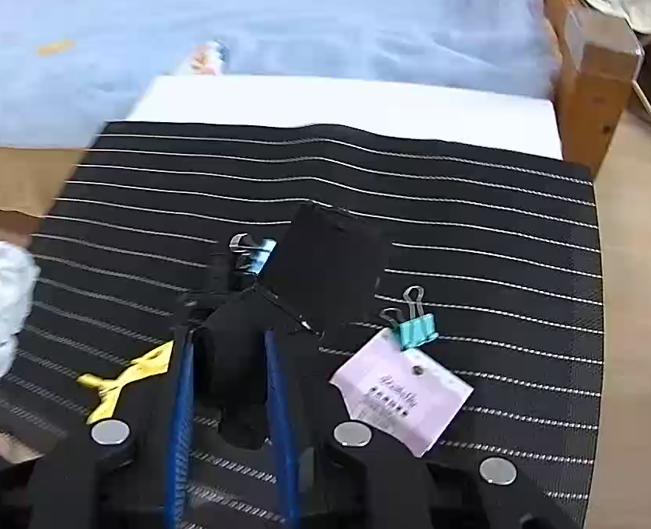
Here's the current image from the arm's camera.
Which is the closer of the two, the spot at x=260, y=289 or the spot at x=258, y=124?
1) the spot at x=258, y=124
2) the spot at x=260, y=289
2
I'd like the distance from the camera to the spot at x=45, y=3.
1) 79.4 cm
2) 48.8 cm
1
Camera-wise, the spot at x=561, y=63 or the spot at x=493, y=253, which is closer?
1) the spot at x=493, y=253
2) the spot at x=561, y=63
1
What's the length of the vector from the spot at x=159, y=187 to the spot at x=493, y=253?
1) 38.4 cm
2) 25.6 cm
2
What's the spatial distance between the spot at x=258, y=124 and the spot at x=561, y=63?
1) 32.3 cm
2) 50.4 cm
1
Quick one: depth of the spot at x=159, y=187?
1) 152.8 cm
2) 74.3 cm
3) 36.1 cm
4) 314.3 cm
3
